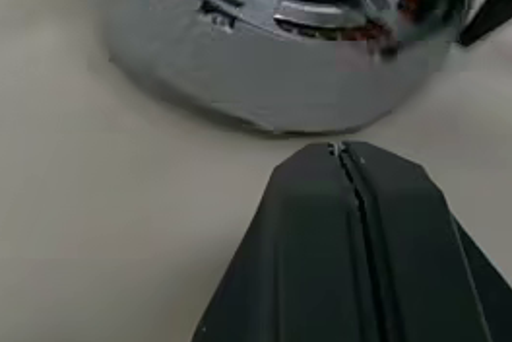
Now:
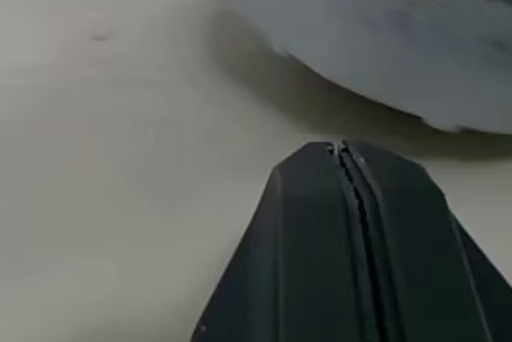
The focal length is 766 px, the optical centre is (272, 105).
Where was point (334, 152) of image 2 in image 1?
on the gripper
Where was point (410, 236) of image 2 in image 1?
on the gripper
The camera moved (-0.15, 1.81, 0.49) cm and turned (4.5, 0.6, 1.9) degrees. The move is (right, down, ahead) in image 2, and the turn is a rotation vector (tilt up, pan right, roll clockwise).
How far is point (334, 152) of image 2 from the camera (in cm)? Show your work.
In image 1: it moves with the camera, so can't triangulate
Estimated depth ≈ 8.9 cm
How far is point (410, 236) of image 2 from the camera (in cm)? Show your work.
In image 1: it moves with the camera, so can't triangulate
Estimated depth ≈ 6.9 cm
